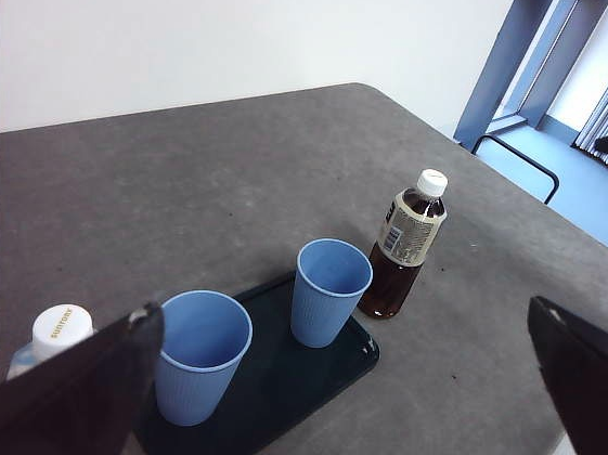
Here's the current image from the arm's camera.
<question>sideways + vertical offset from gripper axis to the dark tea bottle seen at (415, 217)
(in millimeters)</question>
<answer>Right 74 mm, down 141 mm</answer>
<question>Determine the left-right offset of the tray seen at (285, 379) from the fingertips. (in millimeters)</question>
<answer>Left 68 mm</answer>
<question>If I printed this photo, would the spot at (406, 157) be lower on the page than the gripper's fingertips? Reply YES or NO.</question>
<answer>NO</answer>
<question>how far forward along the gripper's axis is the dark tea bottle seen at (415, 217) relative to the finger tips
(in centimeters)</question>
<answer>Around 39.6 cm</answer>
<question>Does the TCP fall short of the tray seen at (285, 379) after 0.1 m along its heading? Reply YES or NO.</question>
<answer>YES</answer>
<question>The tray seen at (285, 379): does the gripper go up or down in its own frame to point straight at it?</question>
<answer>Down</answer>
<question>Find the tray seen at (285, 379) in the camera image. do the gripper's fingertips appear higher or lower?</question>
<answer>Higher</answer>
